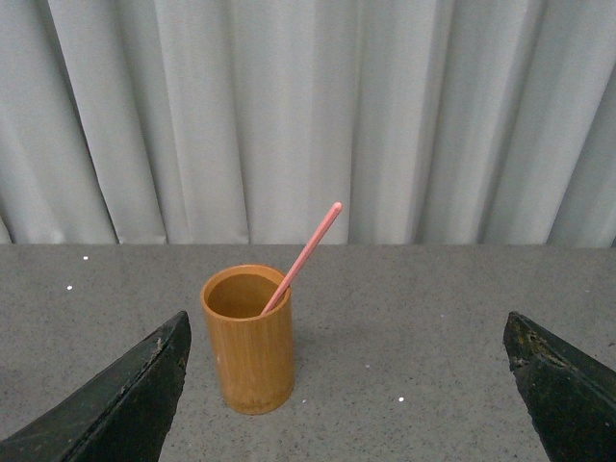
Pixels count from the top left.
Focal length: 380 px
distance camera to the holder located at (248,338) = 13in
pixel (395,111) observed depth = 22in
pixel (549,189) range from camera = 24in
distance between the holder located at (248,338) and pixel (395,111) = 16in
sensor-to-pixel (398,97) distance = 22in
